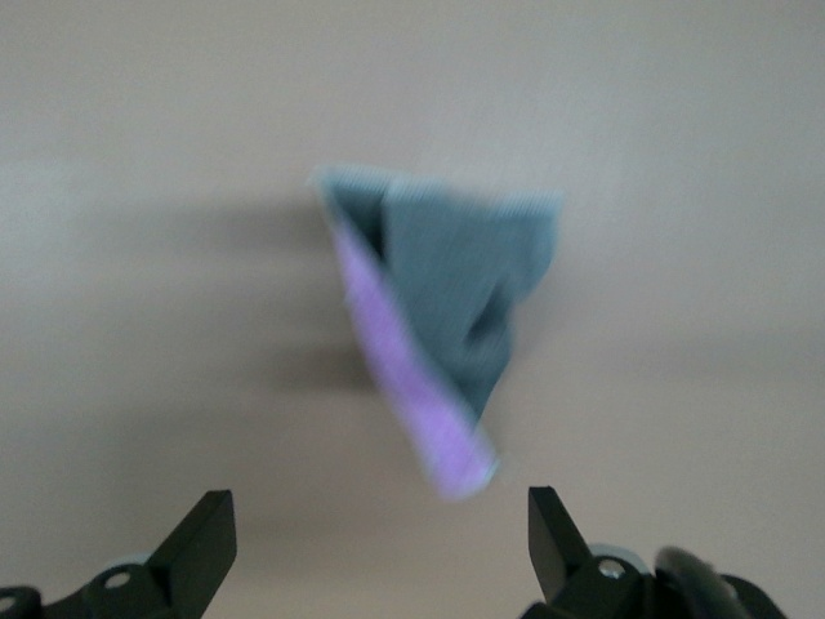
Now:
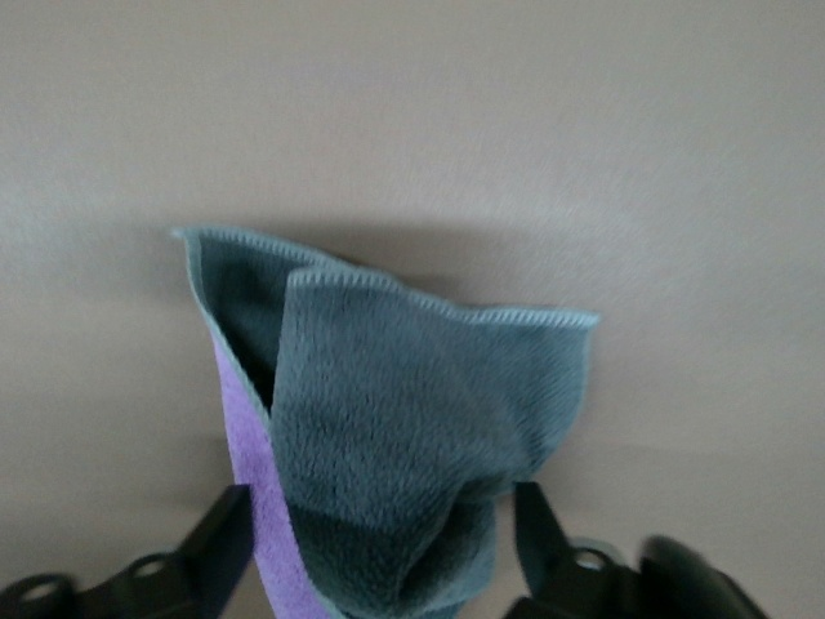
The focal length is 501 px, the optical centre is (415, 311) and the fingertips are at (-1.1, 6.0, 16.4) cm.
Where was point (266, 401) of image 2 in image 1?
[382, 259]
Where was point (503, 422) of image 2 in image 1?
[513, 259]
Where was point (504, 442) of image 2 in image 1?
[515, 266]
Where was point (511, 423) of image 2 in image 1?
[516, 261]
